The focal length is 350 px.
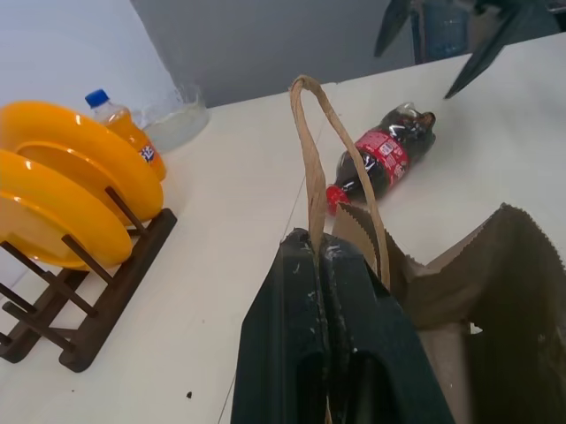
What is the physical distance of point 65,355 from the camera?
0.328m

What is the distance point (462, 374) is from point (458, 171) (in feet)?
0.709

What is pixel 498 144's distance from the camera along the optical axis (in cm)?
36.9

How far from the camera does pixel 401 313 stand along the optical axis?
0.062 m

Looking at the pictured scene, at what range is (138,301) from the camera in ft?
1.223

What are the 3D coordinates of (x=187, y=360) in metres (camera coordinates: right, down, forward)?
(-0.080, 0.125, 0.298)

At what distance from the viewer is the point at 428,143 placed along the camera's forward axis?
1.216 feet

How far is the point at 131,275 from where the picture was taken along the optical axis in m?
0.388

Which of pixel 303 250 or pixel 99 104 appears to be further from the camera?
pixel 99 104

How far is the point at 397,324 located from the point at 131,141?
1.820 ft

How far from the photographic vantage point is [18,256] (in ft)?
1.146

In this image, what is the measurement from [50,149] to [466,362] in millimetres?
409

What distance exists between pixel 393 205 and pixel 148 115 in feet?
1.951

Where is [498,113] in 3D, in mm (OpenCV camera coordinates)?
(255, -119, 409)

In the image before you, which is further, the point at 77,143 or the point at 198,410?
the point at 77,143

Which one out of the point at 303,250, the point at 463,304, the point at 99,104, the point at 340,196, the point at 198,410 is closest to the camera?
the point at 303,250

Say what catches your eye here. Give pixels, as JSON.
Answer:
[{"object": "handle", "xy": [311, 160]}]

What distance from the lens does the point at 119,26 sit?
0.701 meters
